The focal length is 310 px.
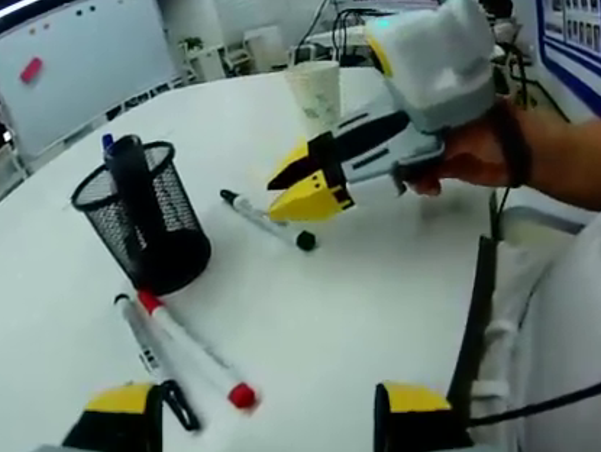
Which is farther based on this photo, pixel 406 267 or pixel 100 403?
pixel 406 267

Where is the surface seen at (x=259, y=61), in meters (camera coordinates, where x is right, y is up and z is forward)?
(-0.565, 2.542, 4.210)

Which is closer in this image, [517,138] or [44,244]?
[517,138]

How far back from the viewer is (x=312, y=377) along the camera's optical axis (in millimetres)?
159

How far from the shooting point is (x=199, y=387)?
16.1cm

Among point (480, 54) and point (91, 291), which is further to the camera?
point (91, 291)

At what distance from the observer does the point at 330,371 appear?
0.524ft

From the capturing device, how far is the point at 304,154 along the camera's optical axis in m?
0.243

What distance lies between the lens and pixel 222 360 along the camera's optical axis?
0.176 meters

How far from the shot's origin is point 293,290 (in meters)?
0.212

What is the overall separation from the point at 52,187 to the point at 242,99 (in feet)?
1.654

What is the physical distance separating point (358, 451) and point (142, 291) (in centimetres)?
19.2

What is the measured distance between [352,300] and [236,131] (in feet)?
1.286

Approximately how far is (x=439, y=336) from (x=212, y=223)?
0.227 m

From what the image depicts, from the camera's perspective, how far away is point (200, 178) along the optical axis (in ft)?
1.244

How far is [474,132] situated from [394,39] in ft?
0.265

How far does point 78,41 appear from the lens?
0.873 meters

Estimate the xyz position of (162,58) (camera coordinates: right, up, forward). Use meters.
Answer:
(-0.660, 0.849, 1.251)

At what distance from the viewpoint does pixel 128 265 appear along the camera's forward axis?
208mm

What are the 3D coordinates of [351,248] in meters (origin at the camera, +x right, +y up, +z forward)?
(0.039, -0.017, 0.235)

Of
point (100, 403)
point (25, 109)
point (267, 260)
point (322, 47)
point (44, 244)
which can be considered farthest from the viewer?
point (322, 47)

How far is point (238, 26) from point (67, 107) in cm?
421.1

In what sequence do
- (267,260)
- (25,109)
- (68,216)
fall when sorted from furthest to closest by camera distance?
1. (25,109)
2. (68,216)
3. (267,260)
